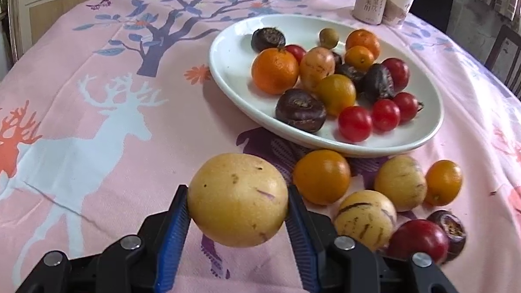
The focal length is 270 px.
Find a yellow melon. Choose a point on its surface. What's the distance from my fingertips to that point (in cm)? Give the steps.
Where the fingertips would meet: at (236, 196), depth ≈ 13.1 cm
Yellow melon: at (239, 200), depth ≈ 9.7 cm
Ahead = object depth - fingertip depth = 9.7 - 13.1 = -3.4 cm
Right of the fingertips ≈ 0.1 cm
Down from the fingertips ≈ -0.7 cm
Distance = √(ahead² + right² + down²) = √((-3.4)² + 0.1² + (-0.7)²) = 3.5 cm
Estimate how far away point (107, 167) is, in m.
0.185
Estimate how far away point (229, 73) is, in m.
0.266
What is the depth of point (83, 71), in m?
0.279
